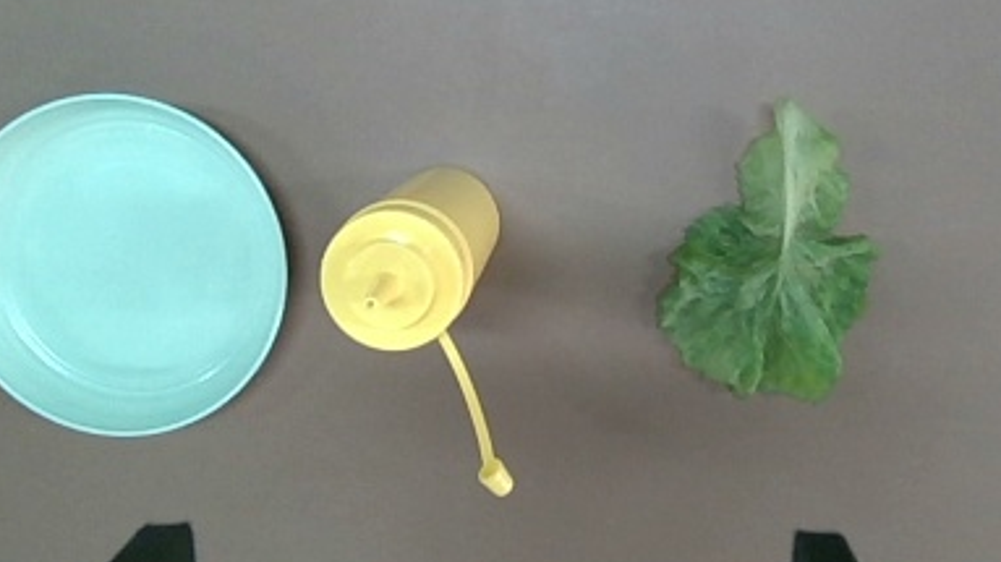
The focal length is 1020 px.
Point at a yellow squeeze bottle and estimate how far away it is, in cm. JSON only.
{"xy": [403, 262], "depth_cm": 41.8}
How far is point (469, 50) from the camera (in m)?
0.578
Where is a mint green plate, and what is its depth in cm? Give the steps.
Location: (113, 247)
Opposite edges: (114, 95), (114, 435)
Apparent size = 435 − 95 = 340 px
Actual size ≈ 19.7 cm
Distance from the camera = focal length × actual size ÷ apparent size = 1020 × 19.7 ÷ 340 = 59.1 cm
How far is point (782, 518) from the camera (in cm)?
60.6
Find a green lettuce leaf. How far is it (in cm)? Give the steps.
Location: (759, 307)
Opposite edges: (715, 379), (844, 176)
Apparent size = √((844 − 715)² + (379 − 176)²) = 241 px
Actual size ≈ 13.9 cm
Distance from the camera = focal length × actual size ÷ apparent size = 1020 × 13.9 ÷ 241 = 58.8 cm
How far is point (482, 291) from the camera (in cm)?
59.4
